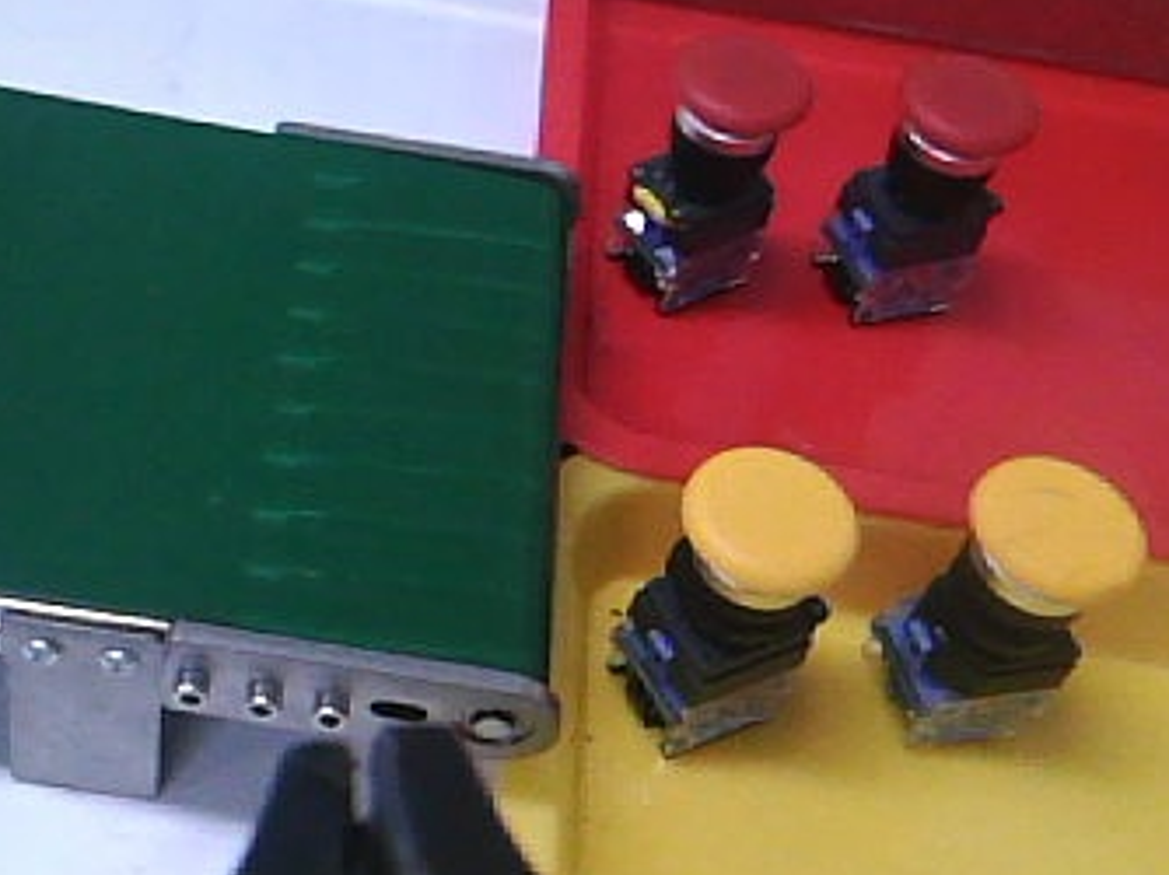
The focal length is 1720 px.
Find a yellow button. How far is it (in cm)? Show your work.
Position in the image: (771, 530)
Edges: (684, 528), (855, 528)
Span in pixels = 855 - 684 = 171 px
True span ≈ 3.6 cm
Distance from the camera = focal length · true span / span in pixels = 1720 · 3.6 / 171 = 36.2 cm
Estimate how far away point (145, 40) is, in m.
0.56
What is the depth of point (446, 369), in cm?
39.2
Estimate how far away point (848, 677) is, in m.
0.43
